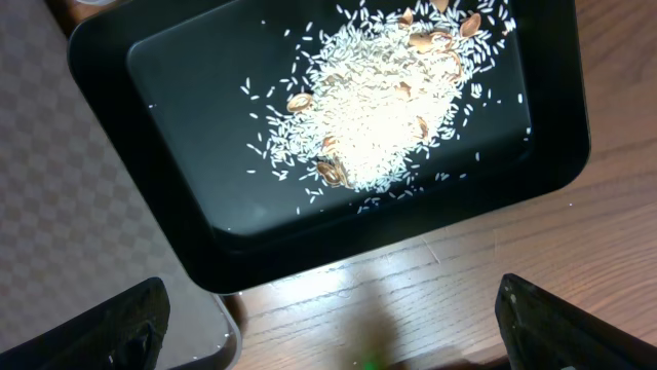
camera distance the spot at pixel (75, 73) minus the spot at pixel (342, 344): -11.7 centimetres
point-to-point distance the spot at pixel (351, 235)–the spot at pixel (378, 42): 13.4 centimetres
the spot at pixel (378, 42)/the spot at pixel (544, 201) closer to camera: the spot at pixel (378, 42)
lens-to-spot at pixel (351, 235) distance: 24.5 centimetres
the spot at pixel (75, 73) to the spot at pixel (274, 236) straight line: 16.4 centimetres
